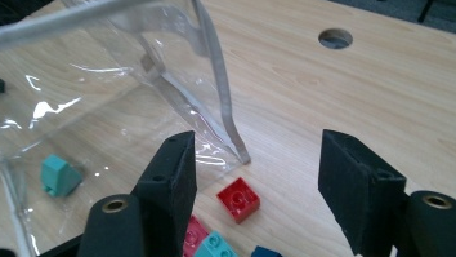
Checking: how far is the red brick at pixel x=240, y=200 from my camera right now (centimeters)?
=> approx. 28.0 centimeters
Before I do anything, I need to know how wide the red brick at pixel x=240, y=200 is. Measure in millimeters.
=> approx. 32 millimeters
